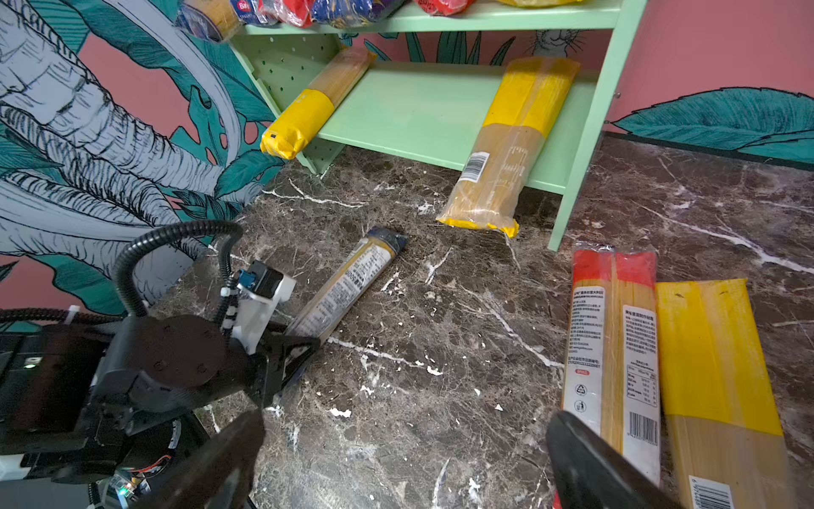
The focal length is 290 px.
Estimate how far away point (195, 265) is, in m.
0.604
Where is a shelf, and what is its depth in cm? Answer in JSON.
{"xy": [431, 110], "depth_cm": 42.7}
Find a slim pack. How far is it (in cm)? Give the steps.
Location: (348, 282)
Edge pixels: (334, 275), (359, 297)
Span in pixels = √((359 - 334)² + (297 - 275)²) = 33 px
Actual span ≈ 5.0 cm
Depth = focal length · actual span / span in pixels = 290 · 5.0 / 33 = 43.9 cm
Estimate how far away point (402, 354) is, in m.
0.395
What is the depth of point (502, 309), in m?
0.388
